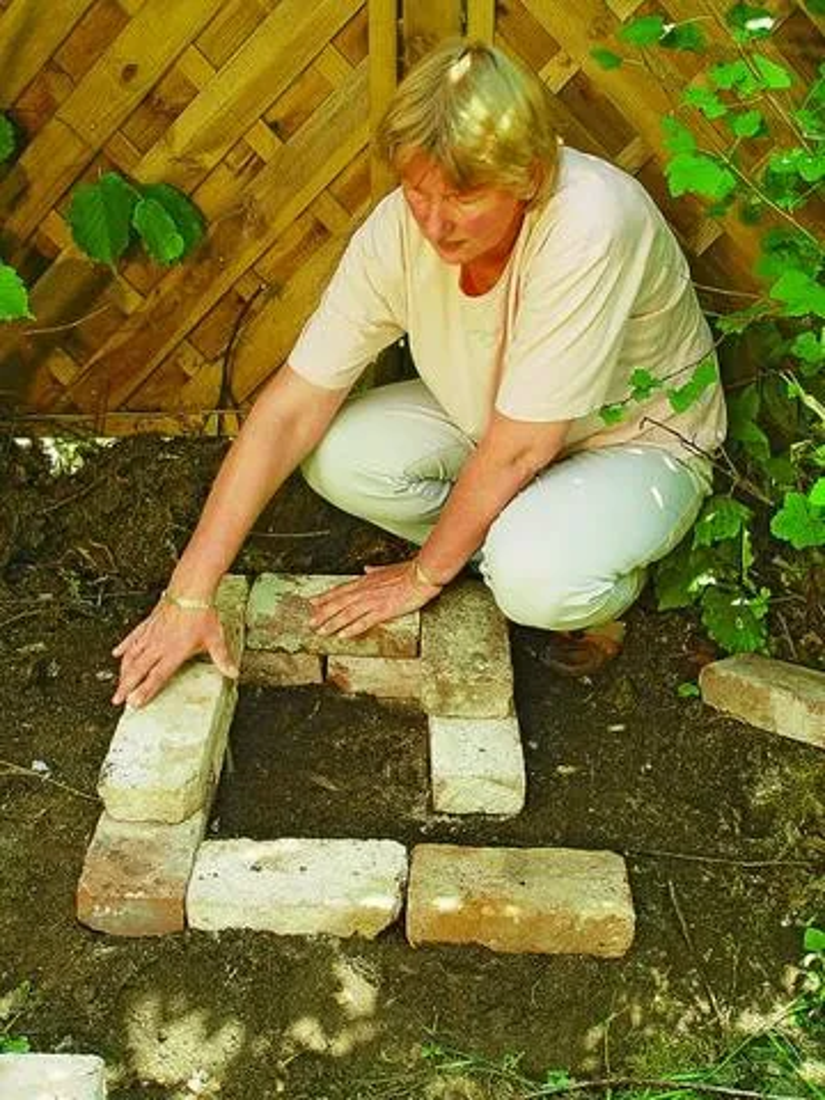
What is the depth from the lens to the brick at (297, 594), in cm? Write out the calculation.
Edges: (246, 613), (420, 619)
True span across the line of sight ≈ 36.9 cm
Apparent span = sqrt((420 - 246)^2 + (619 - 613)^2) = 174 px
Focal length ≈ 1580 px
Distance from the camera = focal length * true span / apparent span = 1580 * 36.9 / 174 = 335.1 cm
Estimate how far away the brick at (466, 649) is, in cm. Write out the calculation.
Edges: (468, 580), (468, 718)
True span across the line of sight ≈ 28.3 cm
Apparent span = 718 - 580 = 138 px
Distance from the camera = focal length * true span / apparent span = 1580 * 28.3 / 138 = 324.0 cm
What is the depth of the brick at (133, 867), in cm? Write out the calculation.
Edges: (78, 878), (190, 878)
True span across the line of sight ≈ 19.6 cm
Apparent span = 190 - 78 = 112 px
Distance from the camera = focal length * true span / apparent span = 1580 * 19.6 / 112 = 276.5 cm
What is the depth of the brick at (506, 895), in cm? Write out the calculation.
Edges: (406, 893), (634, 906)
True span across the line of sight ≈ 39.4 cm
Apparent span = sqrt((634 - 406)^2 + (906 - 893)^2) = 228 px
Distance from the camera = focal length * true span / apparent span = 1580 * 39.4 / 228 = 273.0 cm
